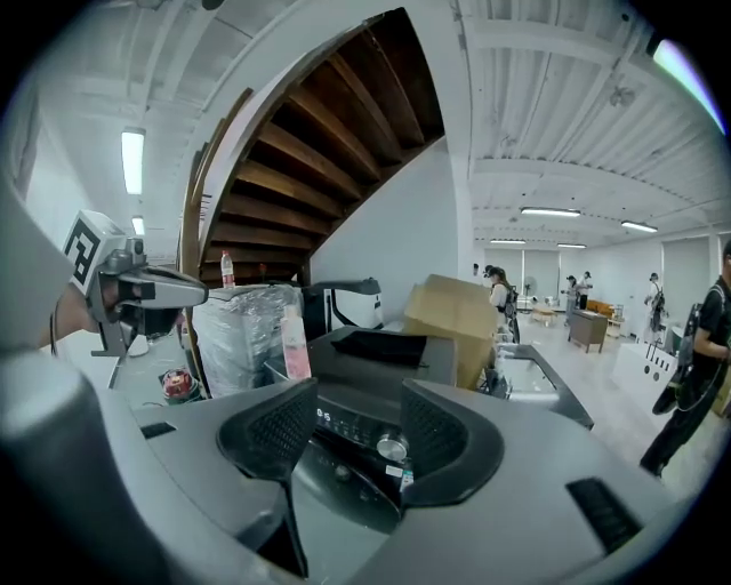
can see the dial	Yes.
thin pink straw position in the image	No thin pink straw in this image.
